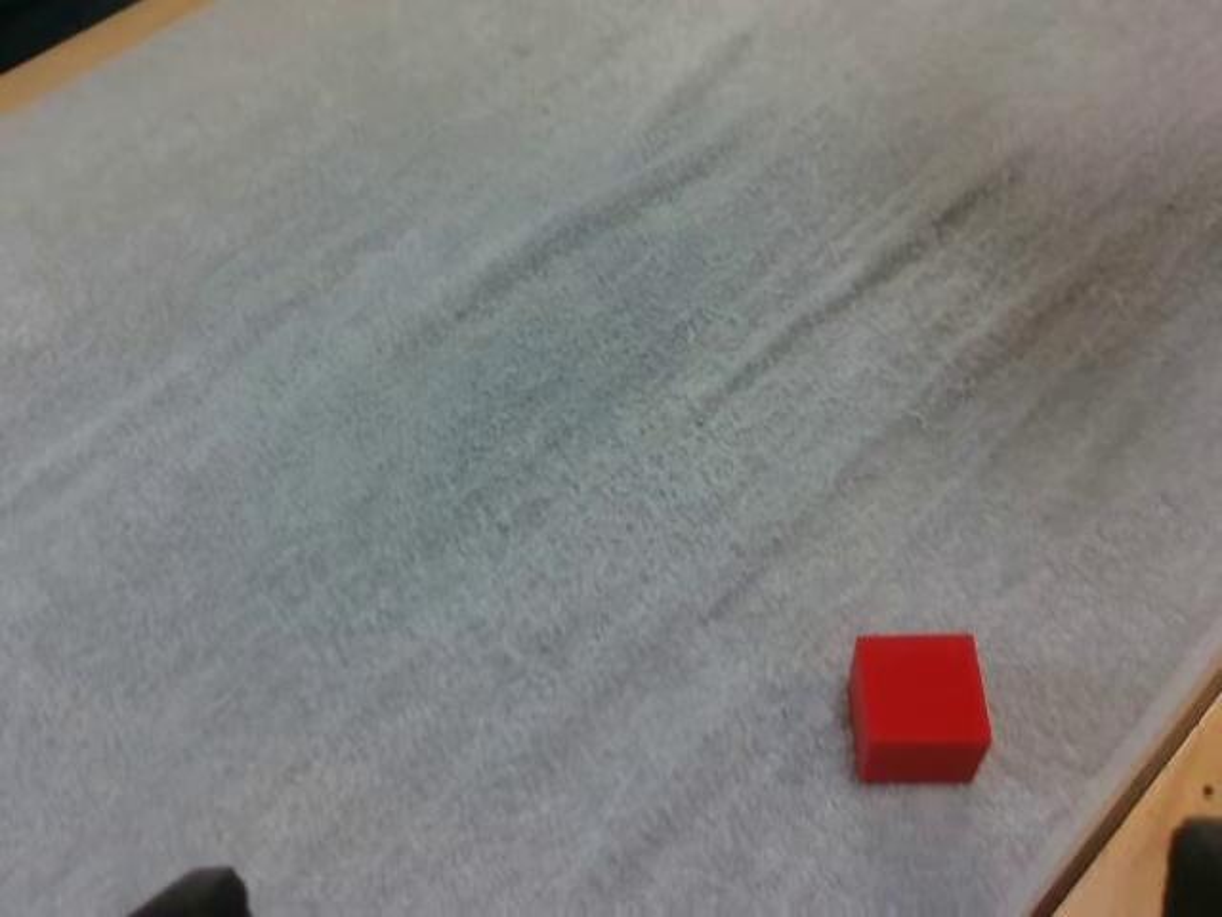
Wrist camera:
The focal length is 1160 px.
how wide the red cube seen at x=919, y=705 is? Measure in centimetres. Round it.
Around 4 centimetres across.
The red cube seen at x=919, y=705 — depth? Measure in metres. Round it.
That's 0.37 metres.
